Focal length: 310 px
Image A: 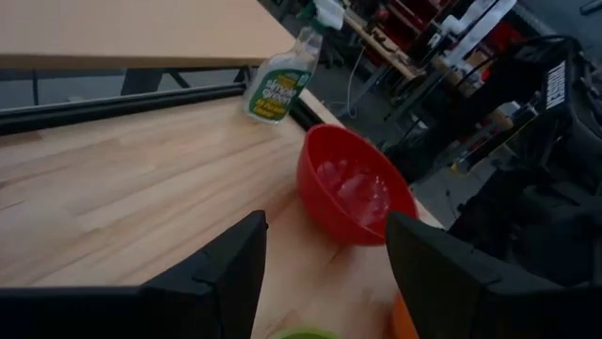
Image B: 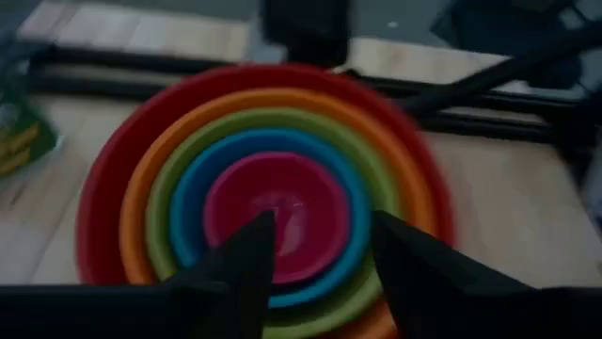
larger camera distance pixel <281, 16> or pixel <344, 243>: pixel <281, 16>
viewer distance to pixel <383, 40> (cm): 45.9
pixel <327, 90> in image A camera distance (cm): 321.9
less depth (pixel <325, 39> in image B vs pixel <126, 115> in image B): pixel <325, 39> in image B
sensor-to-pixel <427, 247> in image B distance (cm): 7.7
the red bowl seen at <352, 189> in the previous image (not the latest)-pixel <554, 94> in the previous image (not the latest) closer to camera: pixel <554, 94> in the previous image (not the latest)
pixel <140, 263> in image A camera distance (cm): 34.6
